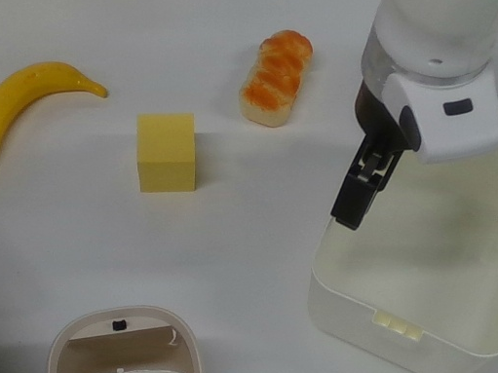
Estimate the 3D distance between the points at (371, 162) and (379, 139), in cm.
2.3
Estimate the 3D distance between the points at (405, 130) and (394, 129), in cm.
4.7
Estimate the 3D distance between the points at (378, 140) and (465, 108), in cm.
9.5
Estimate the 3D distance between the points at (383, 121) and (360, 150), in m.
0.064
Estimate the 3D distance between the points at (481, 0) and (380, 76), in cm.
10.8
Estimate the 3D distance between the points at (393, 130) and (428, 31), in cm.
11.9
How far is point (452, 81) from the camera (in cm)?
61.1
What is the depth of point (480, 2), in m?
0.540
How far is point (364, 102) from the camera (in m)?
0.685
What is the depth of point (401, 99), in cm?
62.2
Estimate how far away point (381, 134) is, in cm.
69.1
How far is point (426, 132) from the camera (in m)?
0.609
